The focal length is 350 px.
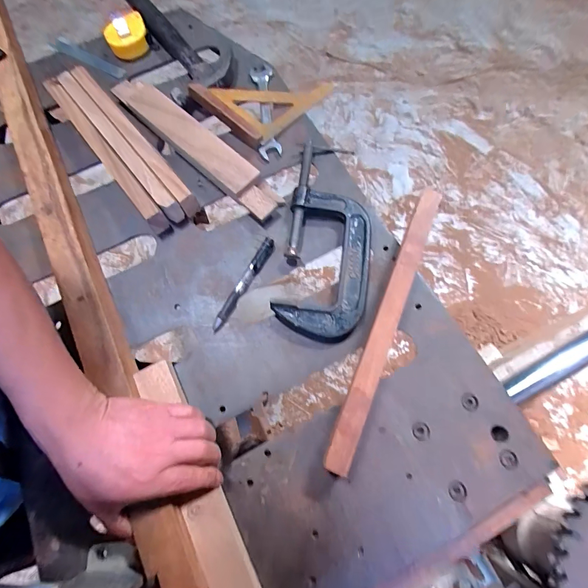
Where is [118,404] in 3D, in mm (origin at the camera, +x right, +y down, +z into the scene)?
(-170, 107, 336)

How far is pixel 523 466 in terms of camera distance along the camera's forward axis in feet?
1.186

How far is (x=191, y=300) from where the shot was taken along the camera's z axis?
1.435ft

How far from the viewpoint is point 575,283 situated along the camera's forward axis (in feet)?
4.157

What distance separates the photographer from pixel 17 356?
1.011 ft

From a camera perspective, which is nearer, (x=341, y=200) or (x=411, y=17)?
(x=341, y=200)

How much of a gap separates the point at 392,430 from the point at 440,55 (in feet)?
6.587

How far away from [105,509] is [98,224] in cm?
35.0

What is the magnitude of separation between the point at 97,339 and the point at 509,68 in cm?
224.9

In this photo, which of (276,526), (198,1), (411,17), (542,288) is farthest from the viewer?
(411,17)

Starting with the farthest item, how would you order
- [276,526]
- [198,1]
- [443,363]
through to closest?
[198,1]
[443,363]
[276,526]

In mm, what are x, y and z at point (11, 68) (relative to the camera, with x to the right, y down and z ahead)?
(-427, -341, 525)

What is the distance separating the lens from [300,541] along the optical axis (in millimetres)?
350

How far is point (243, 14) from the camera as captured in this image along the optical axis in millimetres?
1674

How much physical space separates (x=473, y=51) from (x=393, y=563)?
224.1 cm

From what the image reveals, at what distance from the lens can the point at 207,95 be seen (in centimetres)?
49.7

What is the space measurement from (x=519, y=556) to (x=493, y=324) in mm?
856

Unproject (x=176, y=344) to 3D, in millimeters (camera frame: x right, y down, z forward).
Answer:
(-142, 61, 419)

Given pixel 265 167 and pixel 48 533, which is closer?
pixel 48 533

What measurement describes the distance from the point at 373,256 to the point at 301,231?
10.2cm

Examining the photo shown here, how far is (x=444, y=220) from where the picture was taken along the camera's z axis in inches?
54.23

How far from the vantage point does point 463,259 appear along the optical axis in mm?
1335

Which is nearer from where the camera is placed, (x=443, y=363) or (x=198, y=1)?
(x=443, y=363)
